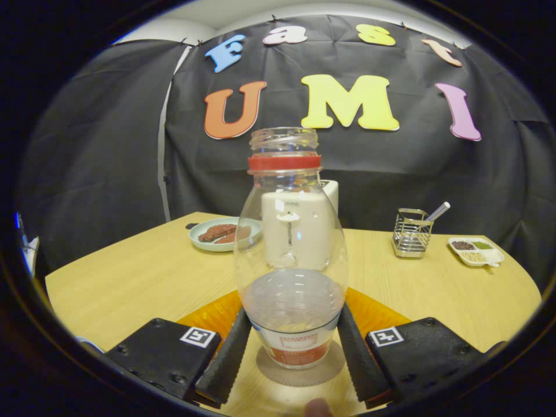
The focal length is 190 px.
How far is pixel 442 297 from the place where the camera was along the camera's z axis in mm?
164

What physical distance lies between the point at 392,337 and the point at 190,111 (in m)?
1.15

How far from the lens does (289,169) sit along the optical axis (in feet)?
0.27

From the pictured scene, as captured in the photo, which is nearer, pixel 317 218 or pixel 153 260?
pixel 317 218

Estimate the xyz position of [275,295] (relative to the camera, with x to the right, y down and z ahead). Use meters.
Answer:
(-0.002, 0.049, 0.084)

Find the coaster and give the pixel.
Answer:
(299, 373)

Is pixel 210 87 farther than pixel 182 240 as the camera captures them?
Yes

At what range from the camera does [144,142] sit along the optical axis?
81.1cm

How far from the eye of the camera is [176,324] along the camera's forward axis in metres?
0.07

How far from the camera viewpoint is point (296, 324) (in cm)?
8.4

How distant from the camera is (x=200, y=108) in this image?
79.8 cm

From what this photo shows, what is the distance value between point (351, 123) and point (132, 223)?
1123 millimetres

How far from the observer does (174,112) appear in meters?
0.85

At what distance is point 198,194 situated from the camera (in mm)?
880

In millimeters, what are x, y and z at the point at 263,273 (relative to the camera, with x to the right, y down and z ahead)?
(-8, 36, 86)

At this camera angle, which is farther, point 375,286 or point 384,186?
point 384,186

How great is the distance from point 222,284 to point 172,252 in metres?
0.20

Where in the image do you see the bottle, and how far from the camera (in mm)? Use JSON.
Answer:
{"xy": [292, 255], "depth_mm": 83}

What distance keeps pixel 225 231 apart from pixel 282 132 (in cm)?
46.1
